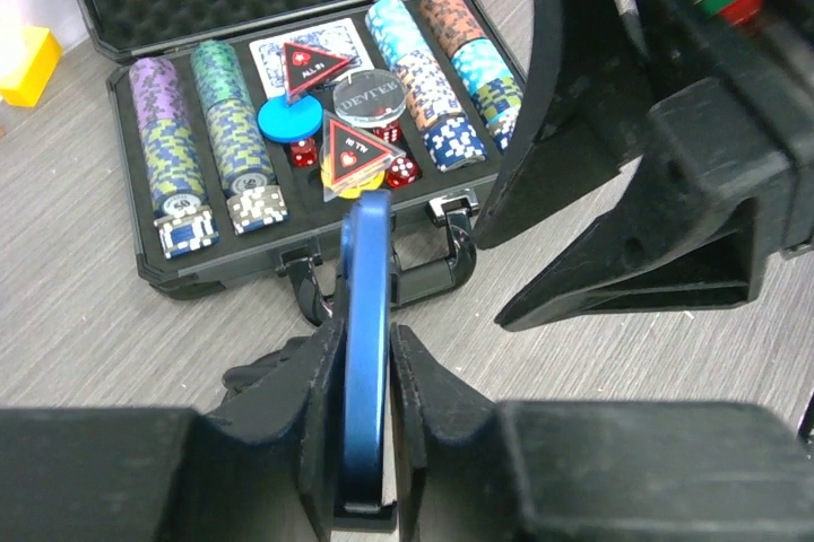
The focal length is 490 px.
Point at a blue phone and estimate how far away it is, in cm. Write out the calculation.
Location: (364, 242)
Endpoints: (365, 508), (366, 192)
Span in the image = sqrt((366 - 365)^2 + (508 - 192)^2) = 316 px
Actual span: about 6.7 cm
Distance from the camera = focal length * actual span / span in the image = 490 * 6.7 / 316 = 10.4 cm
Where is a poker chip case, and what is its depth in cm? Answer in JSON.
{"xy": [138, 28], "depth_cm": 42.1}
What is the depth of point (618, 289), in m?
0.155
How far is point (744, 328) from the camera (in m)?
0.372
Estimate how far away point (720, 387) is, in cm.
35.4
